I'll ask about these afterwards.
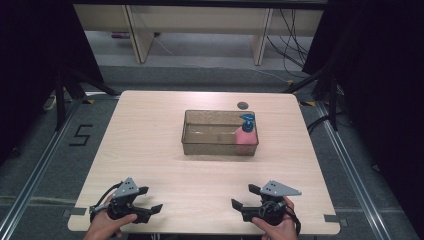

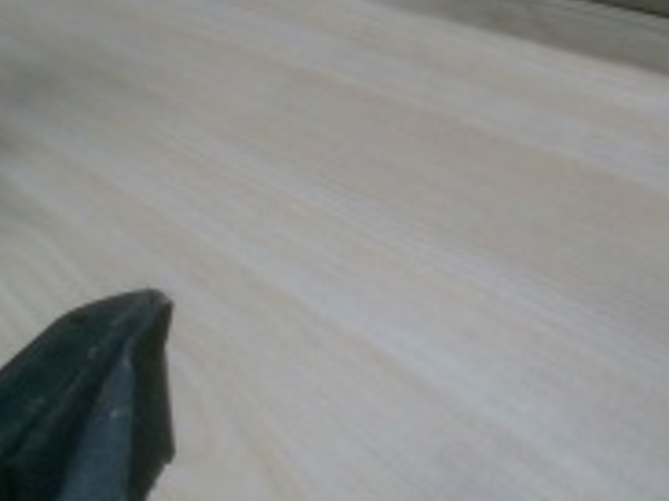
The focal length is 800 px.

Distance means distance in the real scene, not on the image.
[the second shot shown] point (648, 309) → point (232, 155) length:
153 millimetres
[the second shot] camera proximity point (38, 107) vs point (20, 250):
Point (20, 250)
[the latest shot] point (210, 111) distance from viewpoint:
304 millimetres
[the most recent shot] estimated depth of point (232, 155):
280 millimetres
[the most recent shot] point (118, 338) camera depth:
86 millimetres
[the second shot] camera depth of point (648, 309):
183 millimetres
